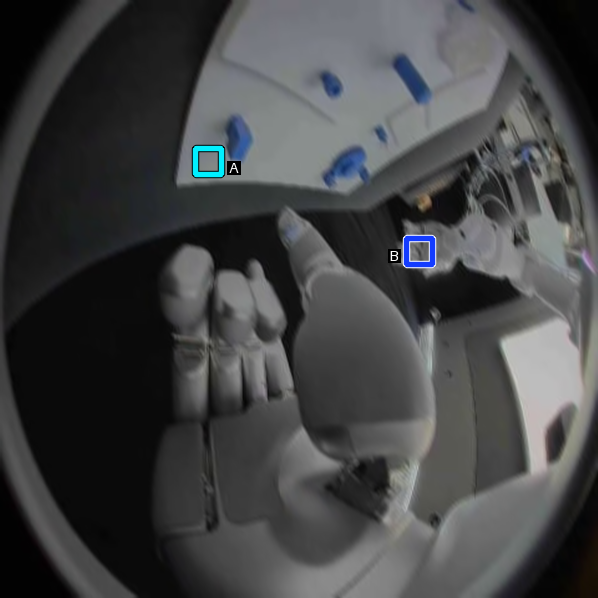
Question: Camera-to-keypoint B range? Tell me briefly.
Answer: 35.3 cm.

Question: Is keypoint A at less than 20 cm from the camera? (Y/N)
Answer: Y

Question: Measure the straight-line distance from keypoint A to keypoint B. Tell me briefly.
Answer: Around 46.2 cm.

